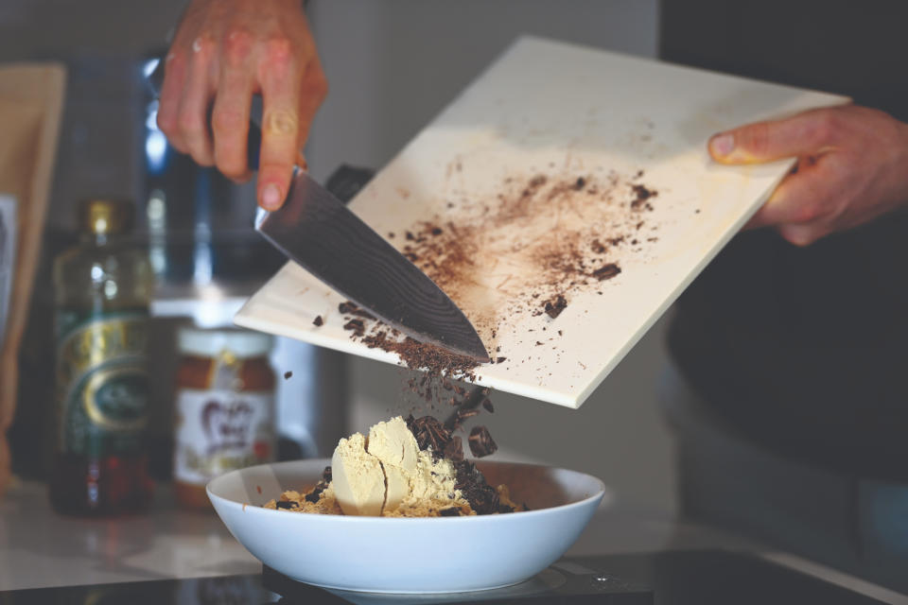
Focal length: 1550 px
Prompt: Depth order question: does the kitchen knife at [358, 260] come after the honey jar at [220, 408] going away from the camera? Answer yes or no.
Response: no

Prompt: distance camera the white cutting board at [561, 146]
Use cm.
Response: 102.8

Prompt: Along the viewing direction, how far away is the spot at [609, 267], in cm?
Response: 91.2

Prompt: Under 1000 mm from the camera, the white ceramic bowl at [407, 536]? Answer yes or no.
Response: yes

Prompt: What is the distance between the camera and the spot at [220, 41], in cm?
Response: 98.1

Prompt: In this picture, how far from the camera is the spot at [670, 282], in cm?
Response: 89.1

